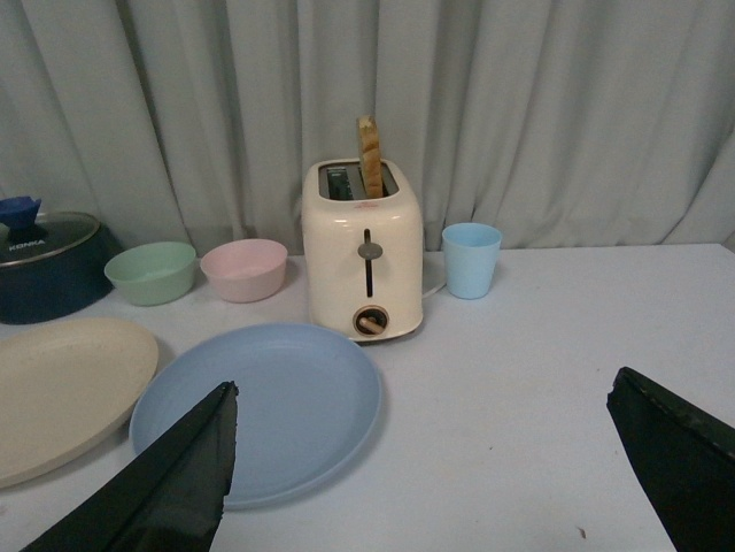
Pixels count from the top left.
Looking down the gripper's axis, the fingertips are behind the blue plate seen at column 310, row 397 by 260 mm.
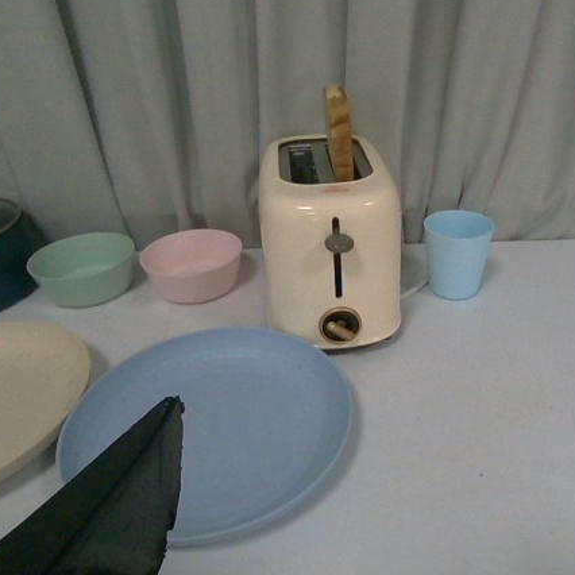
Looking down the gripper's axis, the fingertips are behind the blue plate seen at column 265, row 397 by 282 mm.
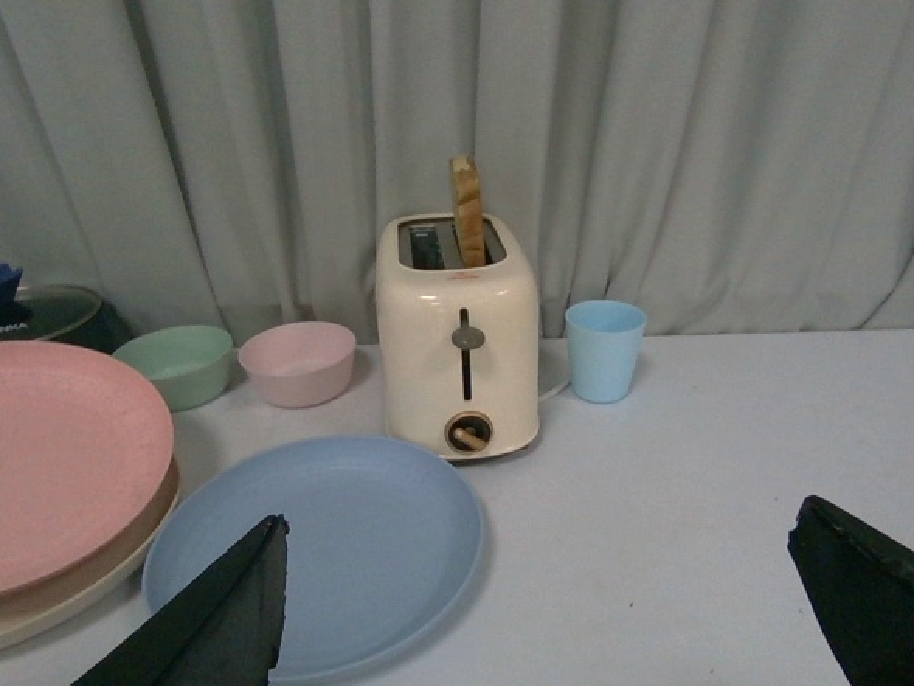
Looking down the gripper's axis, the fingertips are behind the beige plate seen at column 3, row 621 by 169 mm.
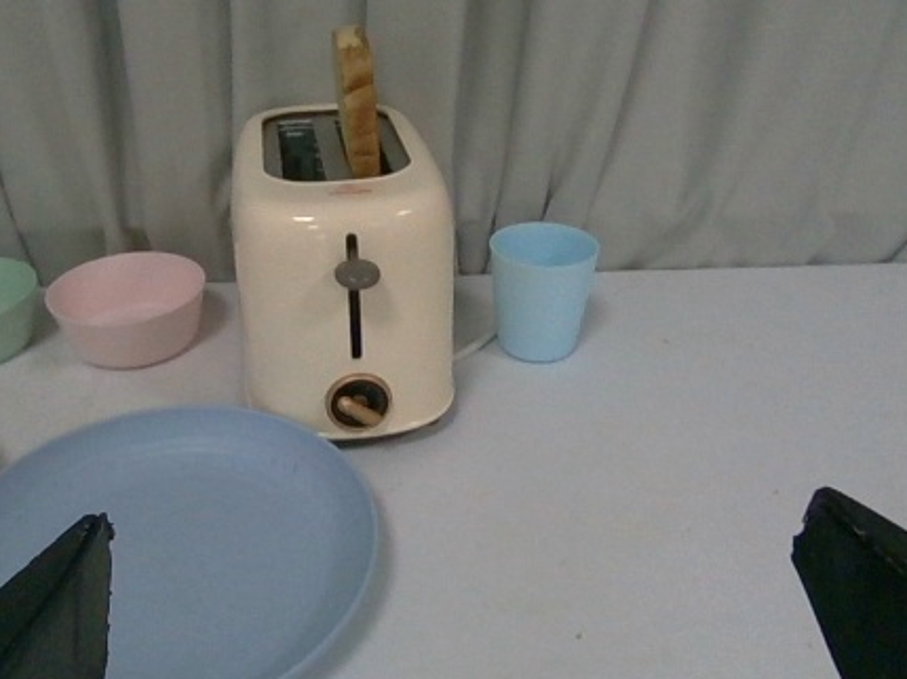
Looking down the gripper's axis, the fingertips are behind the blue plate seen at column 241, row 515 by 282 mm.
